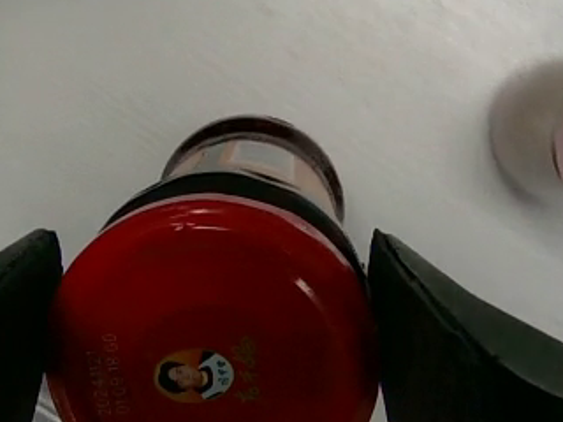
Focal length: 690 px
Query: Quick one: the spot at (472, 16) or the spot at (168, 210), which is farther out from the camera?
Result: The spot at (472, 16)
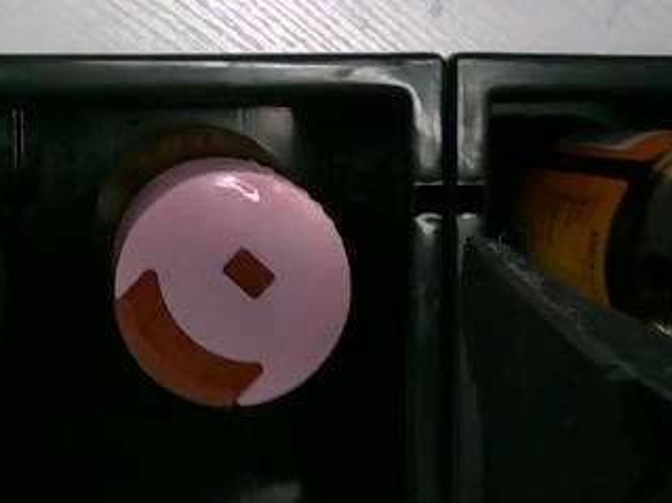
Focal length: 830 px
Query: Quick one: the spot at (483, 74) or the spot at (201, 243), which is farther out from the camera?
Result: The spot at (483, 74)
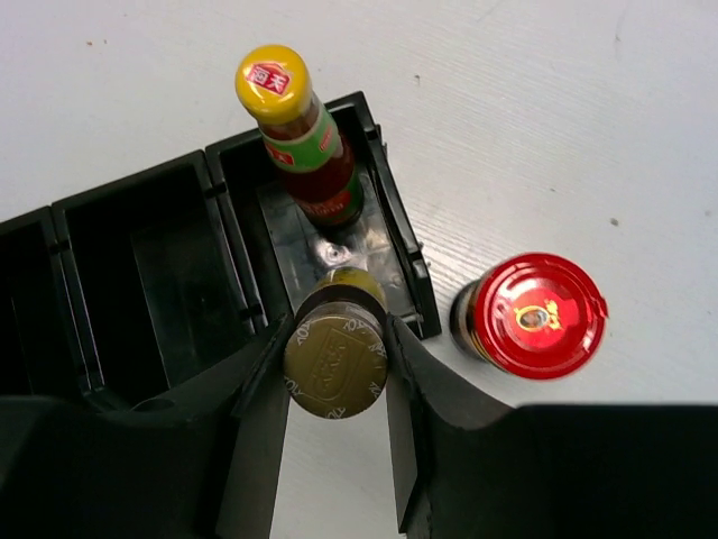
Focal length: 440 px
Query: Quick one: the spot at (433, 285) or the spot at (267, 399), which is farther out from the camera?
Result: The spot at (433, 285)
